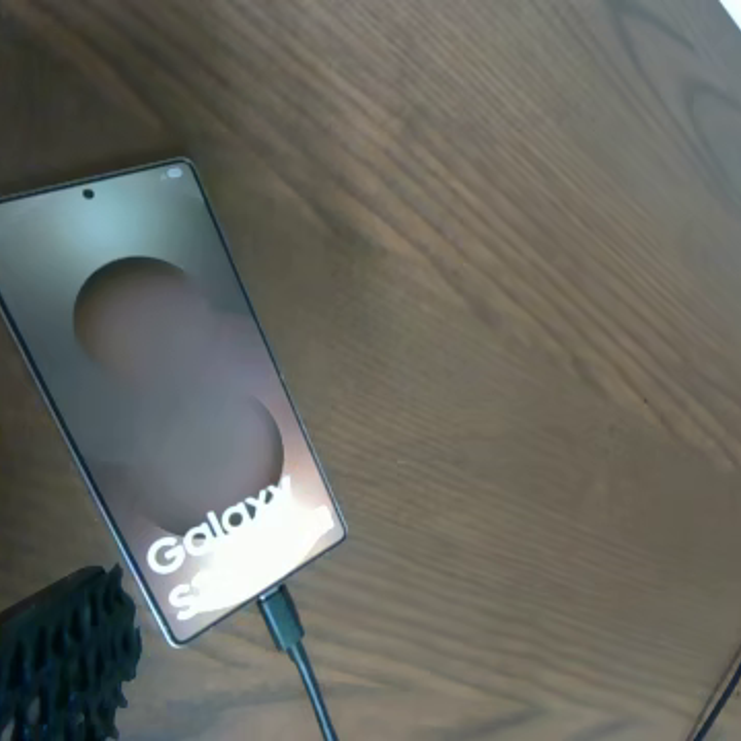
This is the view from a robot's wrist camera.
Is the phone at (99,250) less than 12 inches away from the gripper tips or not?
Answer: Yes
